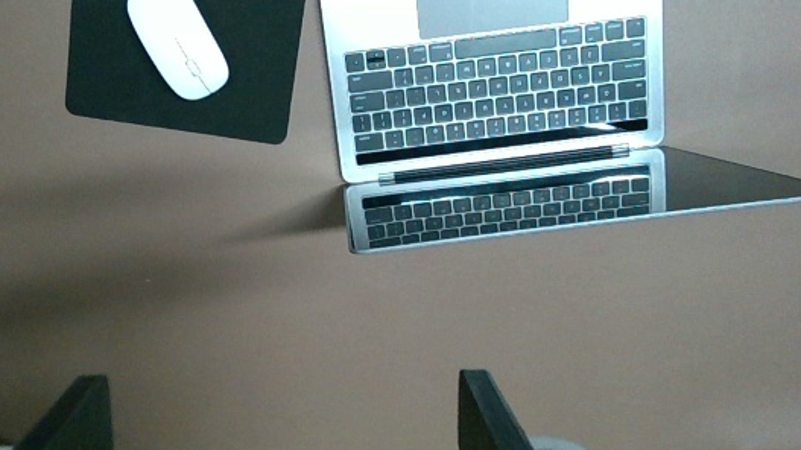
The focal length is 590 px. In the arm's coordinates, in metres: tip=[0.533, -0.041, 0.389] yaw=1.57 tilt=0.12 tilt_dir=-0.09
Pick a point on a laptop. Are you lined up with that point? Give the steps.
Laptop: pixel (505, 50)
Where the gripper would land: (318, 144)
Offset right in the picture ~ 0.170 m
Offset up in the picture ~ 0.084 m
Picture right, in the arm's axes = (cos(yaw), sin(yaw)) = (cos(1.57), sin(1.57)) = (0.001, 1.000)
Picture up, in the arm's axes = (-sin(yaw), cos(yaw)) = (-1.000, 0.001)
Move = offset right * picture right + offset up * picture up = 0.170 * (0.001, 1.000) + 0.084 * (-1.000, 0.001) = (-0.084, 0.170) m
Goal = tip + move = (0.533, -0.041) + (-0.084, 0.170) = (0.449, 0.129) m
Distance to move = sqrt((-0.084)**2 + 0.170**2) = 0.190 m
Lined up (within 0.02 m)? 0.190 >= 0.02, so no
